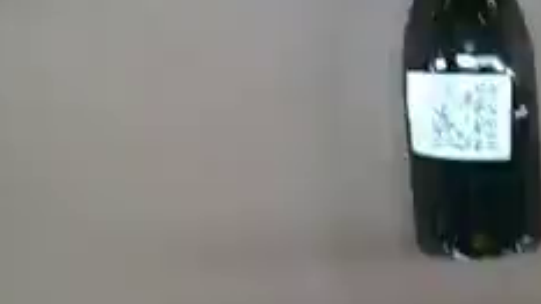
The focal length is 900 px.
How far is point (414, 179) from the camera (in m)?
0.580
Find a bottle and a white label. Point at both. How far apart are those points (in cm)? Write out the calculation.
Bottle: pixel (470, 49), depth ≈ 54.6 cm
White label: pixel (458, 112), depth ≈ 54.3 cm
Gap across the image ≈ 3.9 cm
Depth gap = 54.6 - 54.3 = 0.3 cm
Straight-line distance = √(gap across the image² + depth gap²) = √(3.9² + 0.3²) = 3.9 cm
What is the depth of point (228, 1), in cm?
62.4
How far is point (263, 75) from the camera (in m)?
0.630
